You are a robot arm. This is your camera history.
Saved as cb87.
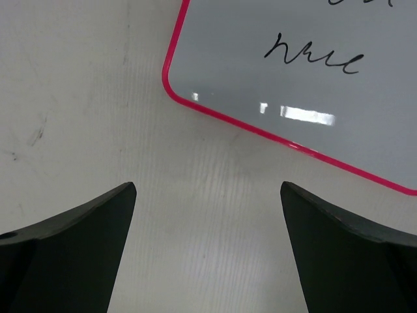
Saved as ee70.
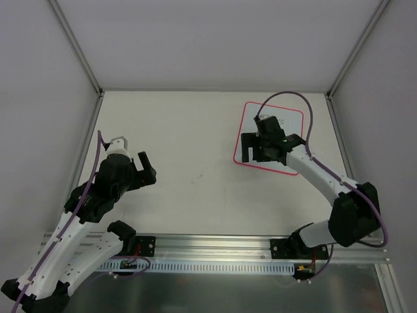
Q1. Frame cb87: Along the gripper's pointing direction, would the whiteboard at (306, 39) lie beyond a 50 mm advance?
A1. Yes.

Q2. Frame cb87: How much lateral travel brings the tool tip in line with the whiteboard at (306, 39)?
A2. Just about 85 mm right.

